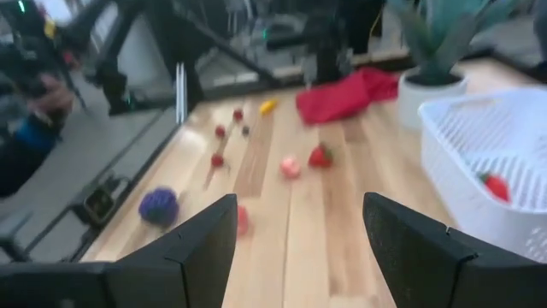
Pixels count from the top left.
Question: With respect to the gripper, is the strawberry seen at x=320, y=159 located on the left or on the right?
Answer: Easy: right.

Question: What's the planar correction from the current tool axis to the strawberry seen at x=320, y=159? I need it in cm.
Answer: It's 5.8 cm right and 9.7 cm down in the gripper's frame.

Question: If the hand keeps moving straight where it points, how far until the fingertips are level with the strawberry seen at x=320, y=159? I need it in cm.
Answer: 29.4 cm more.

